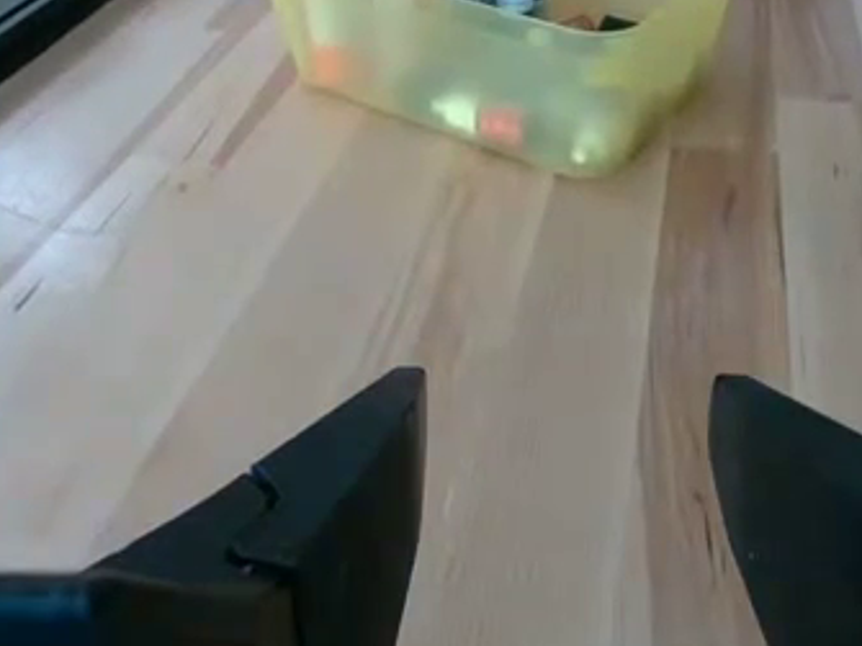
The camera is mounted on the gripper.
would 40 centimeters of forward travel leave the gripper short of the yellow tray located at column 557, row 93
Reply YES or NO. NO
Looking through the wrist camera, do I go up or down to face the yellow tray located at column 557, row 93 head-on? Move the hand up.
